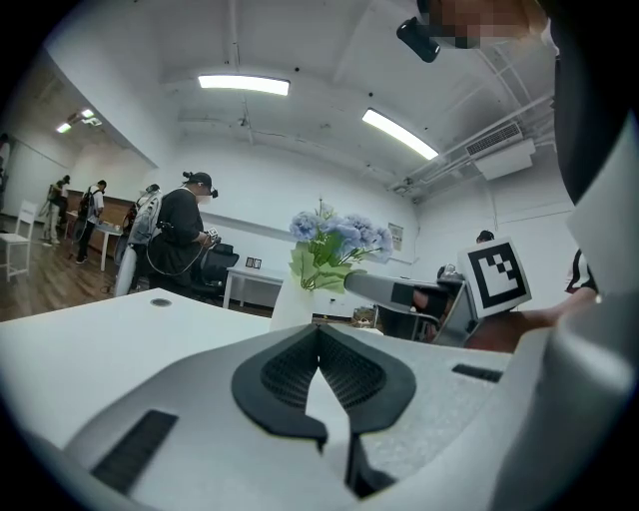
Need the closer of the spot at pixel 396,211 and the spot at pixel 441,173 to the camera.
The spot at pixel 441,173
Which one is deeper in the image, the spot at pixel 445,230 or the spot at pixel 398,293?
The spot at pixel 445,230
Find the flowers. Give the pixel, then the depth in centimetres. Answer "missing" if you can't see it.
339,237, 20 cm
